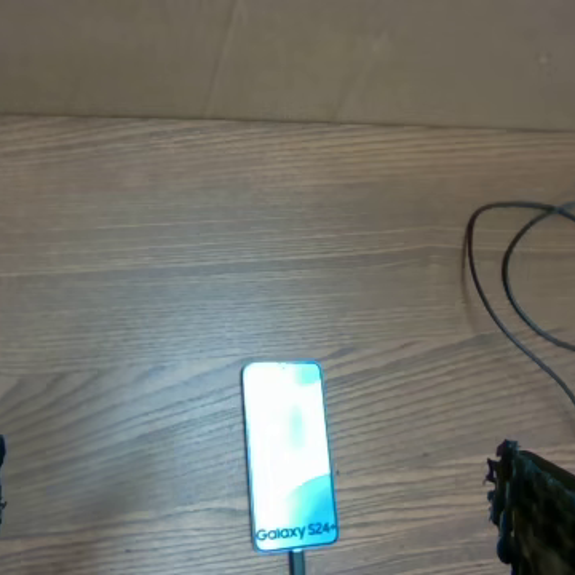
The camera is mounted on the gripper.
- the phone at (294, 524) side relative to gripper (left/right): right
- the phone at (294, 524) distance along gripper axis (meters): 0.237
